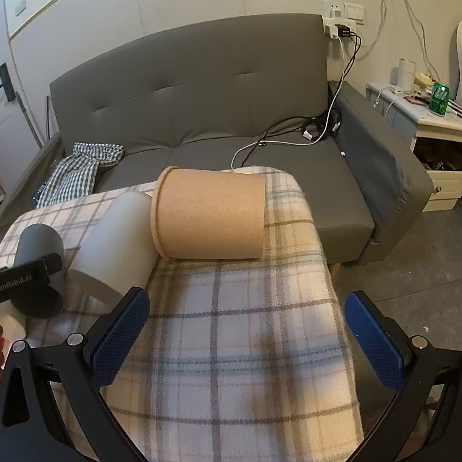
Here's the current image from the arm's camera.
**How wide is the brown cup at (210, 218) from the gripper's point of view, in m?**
0.088m

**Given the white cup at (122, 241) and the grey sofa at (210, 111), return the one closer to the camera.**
The white cup

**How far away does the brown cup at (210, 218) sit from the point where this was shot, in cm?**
17.5cm

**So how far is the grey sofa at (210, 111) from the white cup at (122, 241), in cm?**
71.5cm

